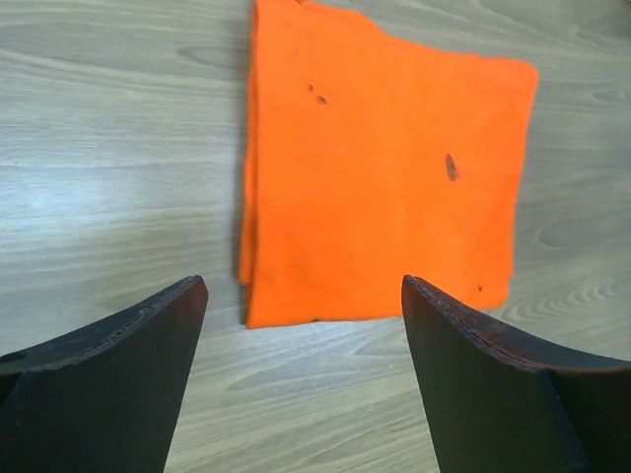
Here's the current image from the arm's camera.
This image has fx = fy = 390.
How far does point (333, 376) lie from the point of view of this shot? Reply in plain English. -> Around 28.7 centimetres.
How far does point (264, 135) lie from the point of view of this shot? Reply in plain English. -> Around 23.4 centimetres.
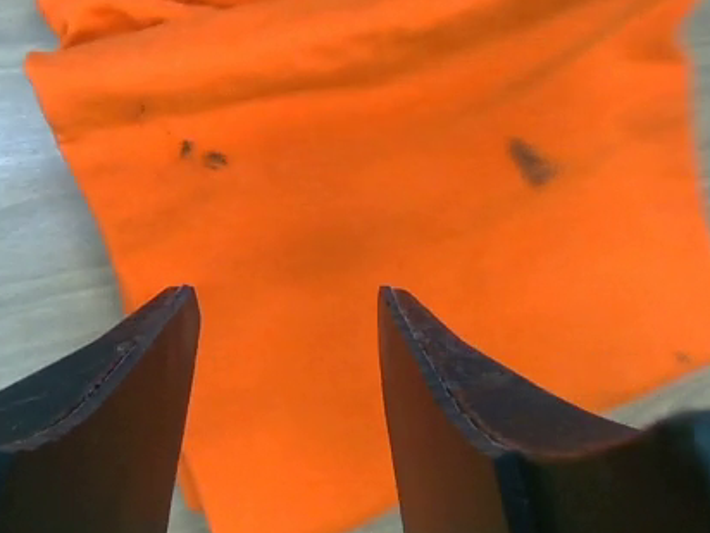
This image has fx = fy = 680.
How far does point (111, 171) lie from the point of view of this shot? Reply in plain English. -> Around 20.9 centimetres.
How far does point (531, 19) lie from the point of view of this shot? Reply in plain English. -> Around 24.1 centimetres.
